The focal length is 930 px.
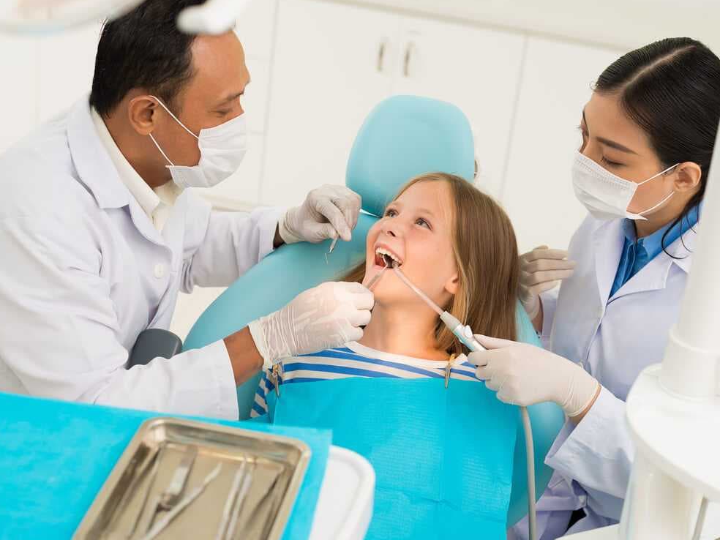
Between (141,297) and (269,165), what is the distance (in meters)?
1.93

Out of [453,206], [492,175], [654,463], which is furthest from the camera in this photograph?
[492,175]

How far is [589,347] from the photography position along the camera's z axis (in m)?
1.81

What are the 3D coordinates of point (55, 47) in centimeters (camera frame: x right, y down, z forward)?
(-120, -88, 368)

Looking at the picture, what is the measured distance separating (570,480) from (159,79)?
3.54 ft

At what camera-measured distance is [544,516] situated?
1.84 m

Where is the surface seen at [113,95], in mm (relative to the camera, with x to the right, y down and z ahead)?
(-454, -322, 1721)

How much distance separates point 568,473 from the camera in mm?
1587

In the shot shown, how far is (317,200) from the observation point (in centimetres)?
192

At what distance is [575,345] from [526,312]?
147 millimetres

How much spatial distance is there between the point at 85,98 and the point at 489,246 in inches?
32.8

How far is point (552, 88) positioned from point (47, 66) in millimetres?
1995

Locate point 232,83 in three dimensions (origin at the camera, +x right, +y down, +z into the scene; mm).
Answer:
(-241, -353, 1757)

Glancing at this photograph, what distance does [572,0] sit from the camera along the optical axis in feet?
11.8

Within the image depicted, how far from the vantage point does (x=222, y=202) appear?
3785 mm

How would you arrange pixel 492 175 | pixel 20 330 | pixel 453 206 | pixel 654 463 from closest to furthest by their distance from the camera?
pixel 654 463 → pixel 20 330 → pixel 453 206 → pixel 492 175

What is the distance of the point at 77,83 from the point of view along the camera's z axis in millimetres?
3747

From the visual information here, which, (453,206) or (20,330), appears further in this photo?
(453,206)

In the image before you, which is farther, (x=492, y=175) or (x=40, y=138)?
(x=492, y=175)

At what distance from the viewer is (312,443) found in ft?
3.38

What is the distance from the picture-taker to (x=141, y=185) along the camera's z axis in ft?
5.79

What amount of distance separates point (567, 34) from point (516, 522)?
6.61ft

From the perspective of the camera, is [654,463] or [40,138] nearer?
[654,463]
